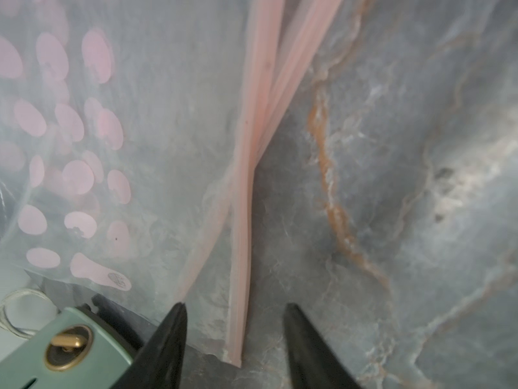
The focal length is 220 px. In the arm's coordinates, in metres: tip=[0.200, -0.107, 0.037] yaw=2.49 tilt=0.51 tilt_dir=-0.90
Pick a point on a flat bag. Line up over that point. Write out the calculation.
Flat bag: at (162, 134)
Going straight down, the gripper lands at: (263, 273)
Gap right in the image ≈ -0.061 m
Gap up in the image ≈ 0.069 m
Image right, in the arm's axes = (cos(yaw), sin(yaw)) = (cos(2.49), sin(2.49)) = (-0.795, 0.606)
Image up, in the arm's axes = (-sin(yaw), cos(yaw)) = (-0.606, -0.795)
Move = gap right × image right + gap up × image up = -0.061 × (-0.795, 0.606) + 0.069 × (-0.606, -0.795) = (0.007, -0.092) m
Goal = tip + move = (0.200, -0.107) + (0.007, -0.092) = (0.207, -0.199) m
Length of the move = √(0.007² + (-0.092)²) = 0.092 m
Lined up before moving (within 0.02 m)? 0.092 ≥ 0.02, so no
